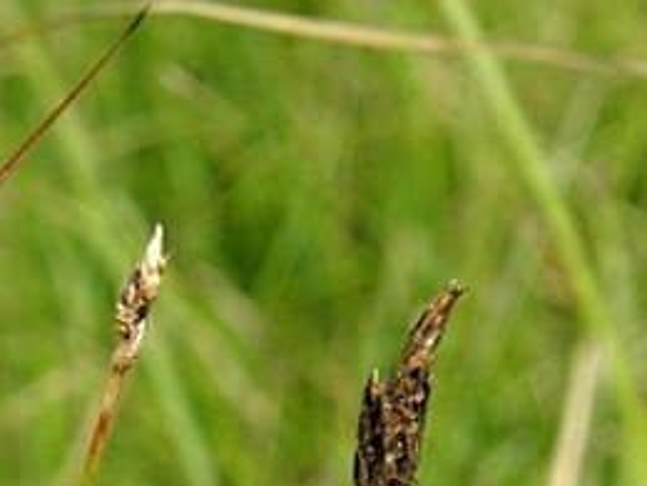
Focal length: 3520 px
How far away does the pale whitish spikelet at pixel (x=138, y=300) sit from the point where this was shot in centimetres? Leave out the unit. 25.9
